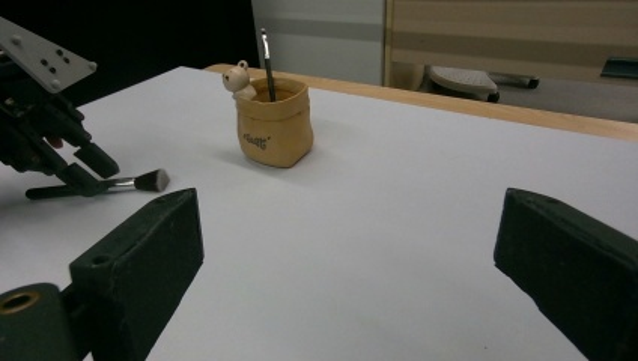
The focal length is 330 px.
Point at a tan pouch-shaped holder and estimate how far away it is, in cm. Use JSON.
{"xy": [276, 136], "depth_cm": 33.1}
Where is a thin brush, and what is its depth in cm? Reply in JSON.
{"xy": [151, 182], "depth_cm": 33.3}
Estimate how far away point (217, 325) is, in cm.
21.4
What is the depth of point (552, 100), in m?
1.773
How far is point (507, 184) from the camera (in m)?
0.304
